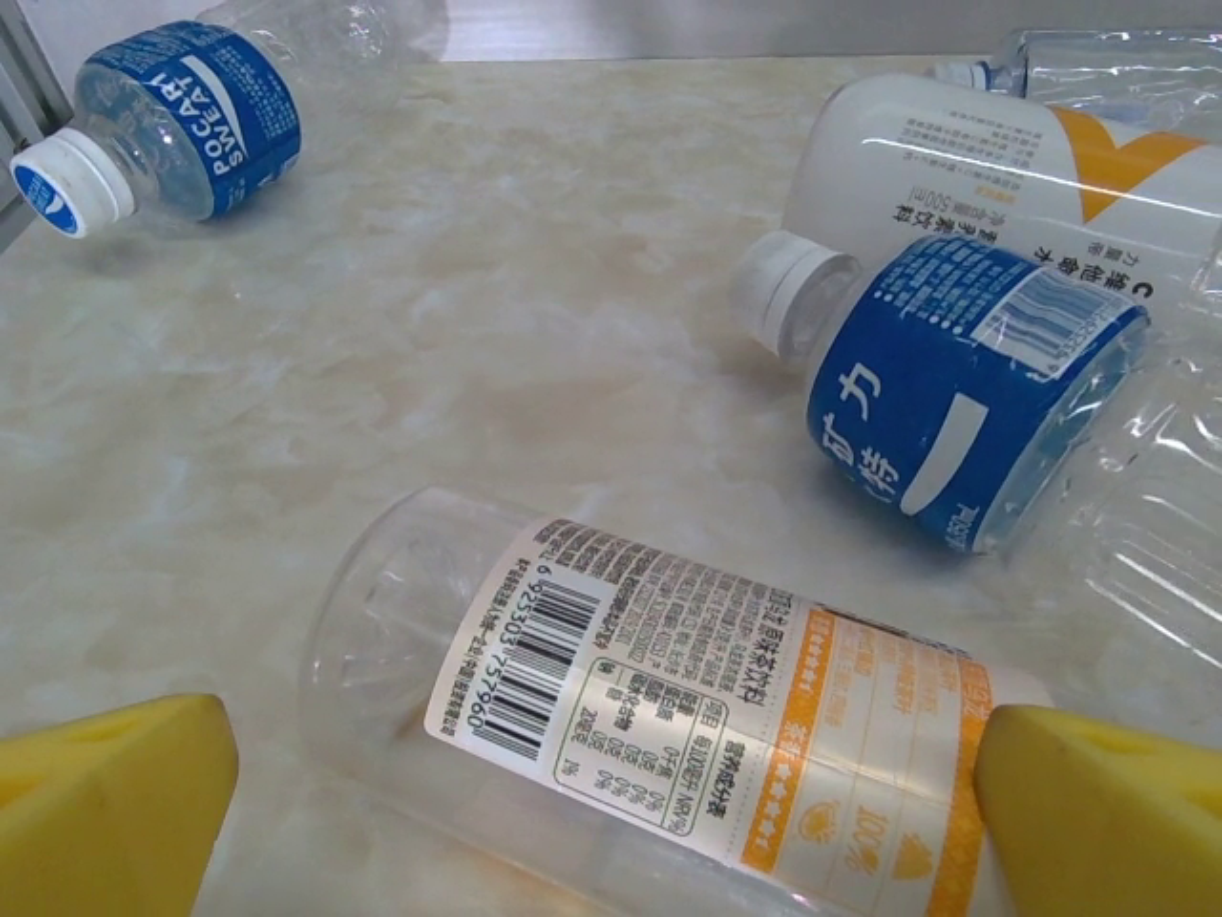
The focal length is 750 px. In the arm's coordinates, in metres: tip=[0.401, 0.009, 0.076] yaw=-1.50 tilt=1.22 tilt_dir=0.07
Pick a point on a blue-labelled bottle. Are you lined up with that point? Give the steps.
Blue-labelled bottle: at (974, 392)
Spot straight below the gripper: (602, 795)
Gap right in the picture ~ 0.076 m
Gap up in the picture ~ 0.077 m
Picture right, in the arm's axes = (cos(yaw), sin(yaw)) = (cos(-1.50), sin(-1.50)) = (0.071, -0.997)
Picture up, in the arm's axes = (-sin(yaw), cos(yaw)) = (0.997, 0.071)
Move = gap right * picture right + gap up * picture up = 0.076 * (0.071, -0.997) + 0.077 * (0.997, 0.071) = (0.082, -0.070) m
New position = tip + move = (0.401, 0.009) + (0.082, -0.070) = (0.483, -0.061) m
Distance to move = sqrt(0.082**2 + (-0.070)**2) = 0.108 m
Lined up (within 0.02 m)? 0.108 >= 0.02, so no
